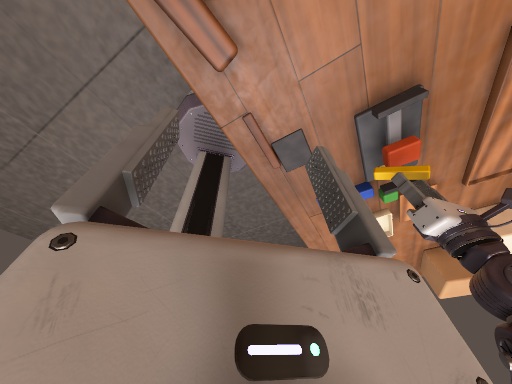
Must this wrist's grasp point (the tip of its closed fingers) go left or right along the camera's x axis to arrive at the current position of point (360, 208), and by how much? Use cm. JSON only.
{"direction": "right", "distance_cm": 6.1}

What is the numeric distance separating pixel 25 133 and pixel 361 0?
2.031 metres

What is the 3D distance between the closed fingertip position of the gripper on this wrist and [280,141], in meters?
0.363

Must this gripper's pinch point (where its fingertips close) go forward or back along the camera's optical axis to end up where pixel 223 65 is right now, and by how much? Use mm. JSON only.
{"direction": "forward", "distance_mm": 209}

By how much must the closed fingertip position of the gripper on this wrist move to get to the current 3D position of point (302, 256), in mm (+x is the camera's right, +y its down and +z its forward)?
(18, 58, -89)

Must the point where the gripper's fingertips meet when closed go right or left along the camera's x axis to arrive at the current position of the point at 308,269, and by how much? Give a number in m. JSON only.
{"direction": "right", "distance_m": 0.019}

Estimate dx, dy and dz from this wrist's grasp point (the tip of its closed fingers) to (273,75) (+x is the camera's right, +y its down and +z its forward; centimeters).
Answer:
(4.2, -21.0, 24.3)

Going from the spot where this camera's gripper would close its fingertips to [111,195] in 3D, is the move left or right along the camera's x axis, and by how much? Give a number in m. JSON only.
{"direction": "left", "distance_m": 0.050}

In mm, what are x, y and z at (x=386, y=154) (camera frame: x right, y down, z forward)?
(316, -91, 435)

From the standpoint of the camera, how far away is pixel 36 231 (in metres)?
2.059

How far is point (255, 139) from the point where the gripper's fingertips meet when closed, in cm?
34.4

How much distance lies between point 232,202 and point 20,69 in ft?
5.110

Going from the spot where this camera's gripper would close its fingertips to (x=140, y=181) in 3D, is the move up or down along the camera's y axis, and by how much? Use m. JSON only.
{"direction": "down", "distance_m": 0.034}

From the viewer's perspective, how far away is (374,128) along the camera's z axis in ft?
1.458

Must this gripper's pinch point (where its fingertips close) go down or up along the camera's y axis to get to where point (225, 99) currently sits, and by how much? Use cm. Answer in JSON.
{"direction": "up", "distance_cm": 17.4}

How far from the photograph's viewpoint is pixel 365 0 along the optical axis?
0.310m

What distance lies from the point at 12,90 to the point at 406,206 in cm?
215.3

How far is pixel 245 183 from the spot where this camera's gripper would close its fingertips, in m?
1.494

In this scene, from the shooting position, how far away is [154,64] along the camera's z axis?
39.43 inches

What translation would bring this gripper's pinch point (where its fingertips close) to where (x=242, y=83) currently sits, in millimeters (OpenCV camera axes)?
(-25, -198, 252)
